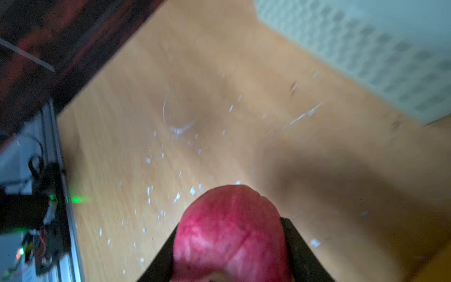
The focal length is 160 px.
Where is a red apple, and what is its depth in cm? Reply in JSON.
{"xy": [229, 232], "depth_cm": 6.4}
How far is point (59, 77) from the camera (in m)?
0.446
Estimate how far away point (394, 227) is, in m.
0.151
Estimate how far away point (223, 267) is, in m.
0.060
